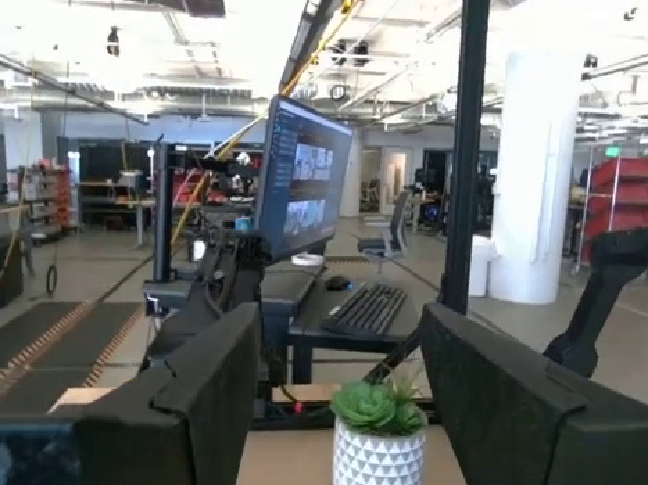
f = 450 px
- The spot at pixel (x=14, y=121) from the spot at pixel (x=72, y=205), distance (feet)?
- 4.0 feet.
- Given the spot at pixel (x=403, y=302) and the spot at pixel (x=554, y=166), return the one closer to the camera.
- The spot at pixel (x=403, y=302).
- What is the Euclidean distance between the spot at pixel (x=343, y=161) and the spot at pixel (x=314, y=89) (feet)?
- 15.6 feet.
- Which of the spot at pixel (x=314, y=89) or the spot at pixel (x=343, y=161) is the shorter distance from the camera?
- The spot at pixel (x=343, y=161).
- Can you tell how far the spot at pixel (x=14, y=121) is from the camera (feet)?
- 17.5 feet.
